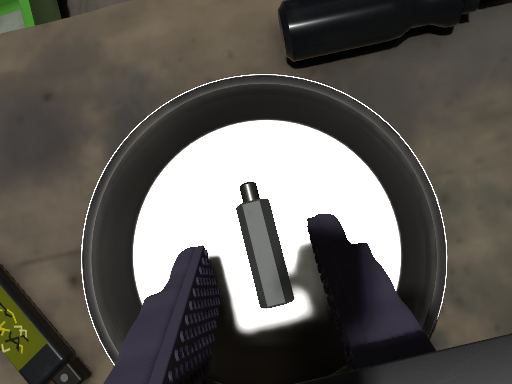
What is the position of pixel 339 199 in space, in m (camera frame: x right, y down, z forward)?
(0.039, 0.004, 0.219)

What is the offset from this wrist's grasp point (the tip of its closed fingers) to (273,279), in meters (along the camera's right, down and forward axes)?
(0.005, 0.012, 0.018)

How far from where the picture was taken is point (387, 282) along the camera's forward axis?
0.115 m

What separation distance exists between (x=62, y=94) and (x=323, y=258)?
18.4 centimetres

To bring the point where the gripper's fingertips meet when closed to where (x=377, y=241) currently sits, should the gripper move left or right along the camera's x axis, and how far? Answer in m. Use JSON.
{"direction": "right", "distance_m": 0.053}

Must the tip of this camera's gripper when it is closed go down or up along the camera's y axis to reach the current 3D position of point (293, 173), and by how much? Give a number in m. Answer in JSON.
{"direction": "up", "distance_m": 0.035}

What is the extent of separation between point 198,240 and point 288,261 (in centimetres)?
4.4

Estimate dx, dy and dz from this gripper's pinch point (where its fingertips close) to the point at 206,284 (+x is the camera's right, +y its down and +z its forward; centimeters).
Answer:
(-2.0, 0.6, -1.9)

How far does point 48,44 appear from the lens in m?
0.257

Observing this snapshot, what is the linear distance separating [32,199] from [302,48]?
0.524 ft

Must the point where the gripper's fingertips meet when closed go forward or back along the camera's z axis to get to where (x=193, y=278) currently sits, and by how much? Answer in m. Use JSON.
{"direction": "back", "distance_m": 0.032}

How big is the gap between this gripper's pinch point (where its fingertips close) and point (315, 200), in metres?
0.050

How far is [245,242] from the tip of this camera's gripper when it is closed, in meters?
0.028

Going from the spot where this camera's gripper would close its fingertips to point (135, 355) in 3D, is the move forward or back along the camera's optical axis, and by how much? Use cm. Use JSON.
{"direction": "back", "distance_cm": 7.0}

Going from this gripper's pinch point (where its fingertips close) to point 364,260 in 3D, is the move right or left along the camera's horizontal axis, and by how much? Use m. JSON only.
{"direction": "right", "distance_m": 0.028}

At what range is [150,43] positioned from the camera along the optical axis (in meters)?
0.252

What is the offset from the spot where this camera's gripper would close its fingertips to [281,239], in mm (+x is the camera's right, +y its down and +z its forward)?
(9, -4, 36)

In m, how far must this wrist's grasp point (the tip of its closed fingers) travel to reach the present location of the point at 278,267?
0.022

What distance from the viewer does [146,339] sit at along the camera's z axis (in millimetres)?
119

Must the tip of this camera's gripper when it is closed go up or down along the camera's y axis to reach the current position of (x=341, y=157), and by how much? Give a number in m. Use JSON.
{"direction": "up", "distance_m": 0.043}
